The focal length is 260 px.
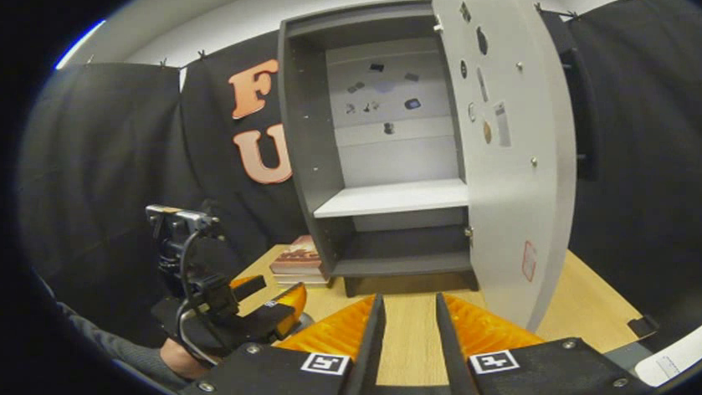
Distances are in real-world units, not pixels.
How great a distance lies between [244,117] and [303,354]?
3.352 ft

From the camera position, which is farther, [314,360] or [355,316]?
[355,316]

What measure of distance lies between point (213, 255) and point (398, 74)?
3.872ft

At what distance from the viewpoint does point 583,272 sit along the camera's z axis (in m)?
0.43

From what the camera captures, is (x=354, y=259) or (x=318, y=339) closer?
(x=318, y=339)

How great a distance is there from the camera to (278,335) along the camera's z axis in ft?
0.81

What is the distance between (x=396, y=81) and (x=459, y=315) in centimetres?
84.1

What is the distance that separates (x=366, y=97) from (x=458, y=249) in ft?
2.07

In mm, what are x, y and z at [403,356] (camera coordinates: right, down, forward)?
(87, 371, 412)

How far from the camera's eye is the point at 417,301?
0.58m

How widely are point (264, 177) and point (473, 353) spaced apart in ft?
3.35

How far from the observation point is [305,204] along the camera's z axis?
59.7 centimetres

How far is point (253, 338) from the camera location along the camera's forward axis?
0.21 m

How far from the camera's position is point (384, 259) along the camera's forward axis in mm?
691

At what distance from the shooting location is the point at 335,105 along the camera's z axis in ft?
2.72

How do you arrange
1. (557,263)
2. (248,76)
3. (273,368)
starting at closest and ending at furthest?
(273,368) → (557,263) → (248,76)

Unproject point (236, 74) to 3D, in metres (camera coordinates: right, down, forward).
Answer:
(-0.515, -0.572, 0.823)

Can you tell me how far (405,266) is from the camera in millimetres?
625

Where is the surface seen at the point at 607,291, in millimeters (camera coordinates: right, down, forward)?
(603, 263, 312)

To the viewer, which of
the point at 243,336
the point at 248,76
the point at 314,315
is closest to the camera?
the point at 243,336

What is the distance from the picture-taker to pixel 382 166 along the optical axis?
86.8cm

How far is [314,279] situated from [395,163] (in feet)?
1.67

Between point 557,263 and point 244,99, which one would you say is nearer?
point 557,263
